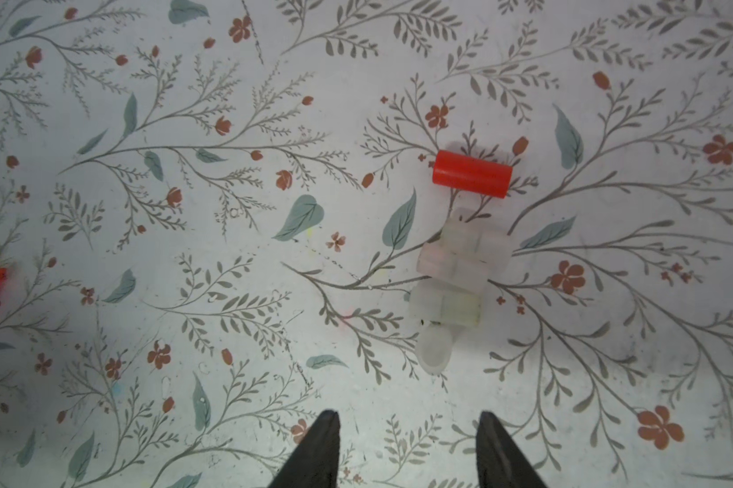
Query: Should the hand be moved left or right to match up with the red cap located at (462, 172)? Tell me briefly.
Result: From what I can see, right.
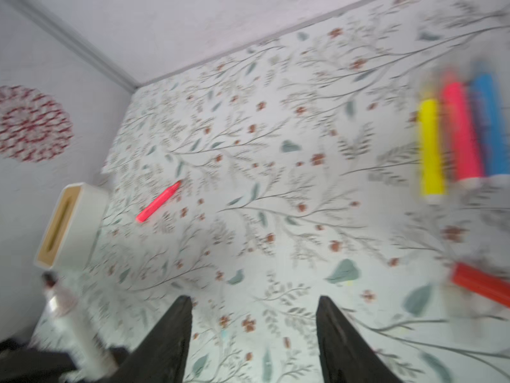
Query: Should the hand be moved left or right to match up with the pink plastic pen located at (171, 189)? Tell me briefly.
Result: From what I can see, left.
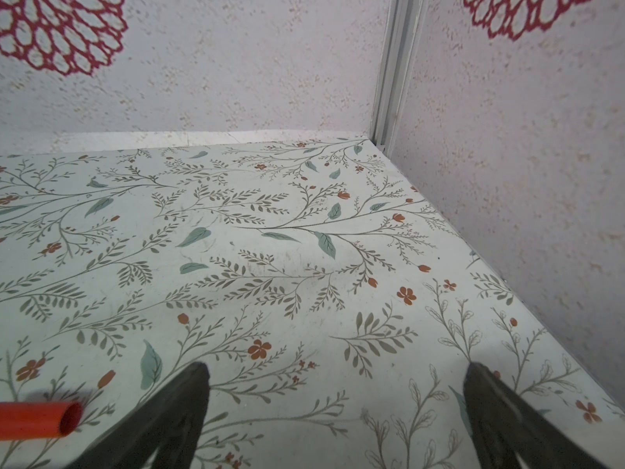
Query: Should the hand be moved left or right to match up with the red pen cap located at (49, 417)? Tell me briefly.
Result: From what I can see, left.
